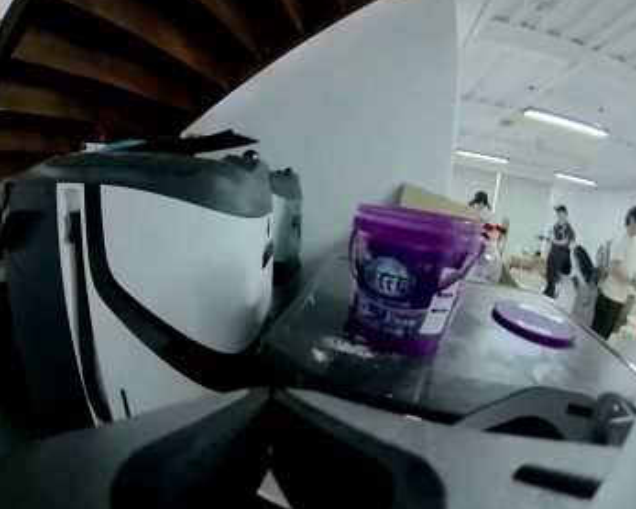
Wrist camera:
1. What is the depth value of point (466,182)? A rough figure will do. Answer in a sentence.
Point (466,182) is at a depth of 601 centimeters.
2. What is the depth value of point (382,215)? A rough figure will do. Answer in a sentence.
Point (382,215) is at a depth of 31 centimeters.
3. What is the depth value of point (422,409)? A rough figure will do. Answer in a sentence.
Point (422,409) is at a depth of 23 centimeters.
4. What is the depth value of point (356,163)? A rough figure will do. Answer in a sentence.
Point (356,163) is at a depth of 157 centimeters.
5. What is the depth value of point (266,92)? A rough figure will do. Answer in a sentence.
Point (266,92) is at a depth of 150 centimeters.
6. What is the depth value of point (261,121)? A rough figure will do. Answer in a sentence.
Point (261,121) is at a depth of 155 centimeters.
